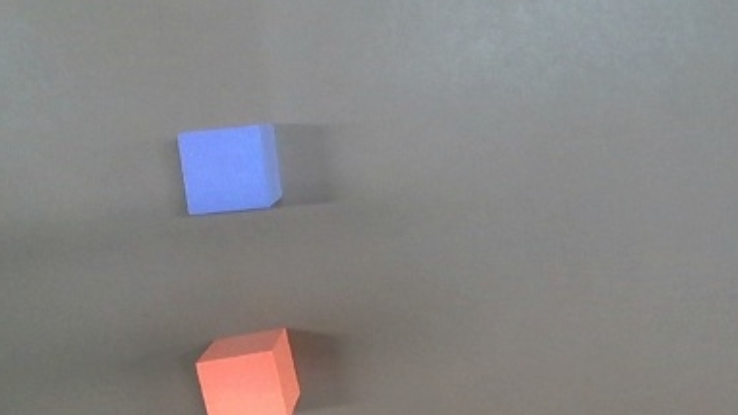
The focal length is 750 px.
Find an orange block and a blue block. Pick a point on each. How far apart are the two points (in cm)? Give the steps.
Orange block: pixel (246, 371), depth ~ 57.3 cm
Blue block: pixel (228, 165), depth ~ 53.4 cm
Difference in the image plane ~ 15.4 cm
Depth difference = 57.3 - 53.4 = 3.9 cm
Distance = sqrt(difference in the image plane**2 + depth difference**2) = sqrt(15.4**2 + 3.9**2) = 15.9 cm
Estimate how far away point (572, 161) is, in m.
0.591
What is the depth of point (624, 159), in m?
0.590
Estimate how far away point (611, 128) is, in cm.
58.5
